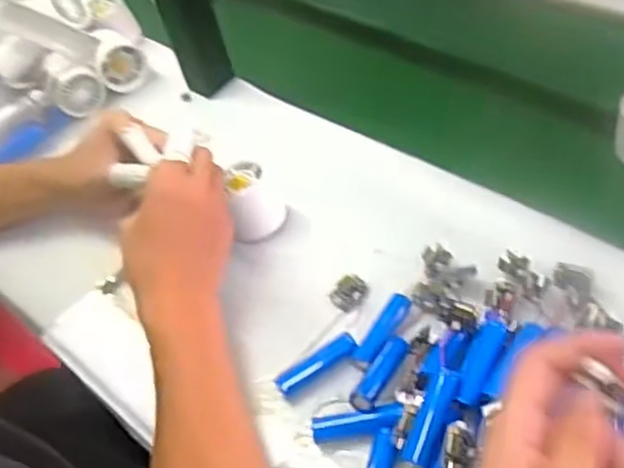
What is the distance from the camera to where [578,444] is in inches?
11.01

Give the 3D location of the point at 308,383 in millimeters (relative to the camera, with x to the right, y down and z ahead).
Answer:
(-2, 111, 518)

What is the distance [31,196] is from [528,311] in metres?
0.456

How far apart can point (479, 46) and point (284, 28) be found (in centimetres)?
26.2

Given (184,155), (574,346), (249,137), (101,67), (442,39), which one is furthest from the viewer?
(442,39)

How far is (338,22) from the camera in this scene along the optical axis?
0.930m

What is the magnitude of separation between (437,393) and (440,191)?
0.759 ft

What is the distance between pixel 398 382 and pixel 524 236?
0.174 meters

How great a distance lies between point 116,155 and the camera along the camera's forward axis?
64.1 centimetres

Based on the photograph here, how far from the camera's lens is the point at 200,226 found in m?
0.512

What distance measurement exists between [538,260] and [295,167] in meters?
0.252

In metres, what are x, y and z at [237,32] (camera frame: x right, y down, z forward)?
(-0.096, -0.270, 0.962)

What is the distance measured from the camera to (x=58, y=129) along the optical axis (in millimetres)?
804

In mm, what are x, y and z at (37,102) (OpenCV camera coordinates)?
(-290, -141, 797)

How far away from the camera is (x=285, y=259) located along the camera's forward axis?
61.3 centimetres

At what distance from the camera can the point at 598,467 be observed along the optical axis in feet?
0.903

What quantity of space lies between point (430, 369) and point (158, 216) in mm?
224

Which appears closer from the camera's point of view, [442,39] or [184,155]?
[184,155]

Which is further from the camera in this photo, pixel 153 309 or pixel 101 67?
pixel 101 67

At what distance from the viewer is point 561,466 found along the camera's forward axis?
27.6cm

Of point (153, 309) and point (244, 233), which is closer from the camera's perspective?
point (153, 309)

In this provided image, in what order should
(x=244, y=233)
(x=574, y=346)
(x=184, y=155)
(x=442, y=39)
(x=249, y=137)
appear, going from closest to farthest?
(x=574, y=346), (x=184, y=155), (x=244, y=233), (x=249, y=137), (x=442, y=39)

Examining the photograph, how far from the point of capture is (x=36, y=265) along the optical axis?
2.406 feet
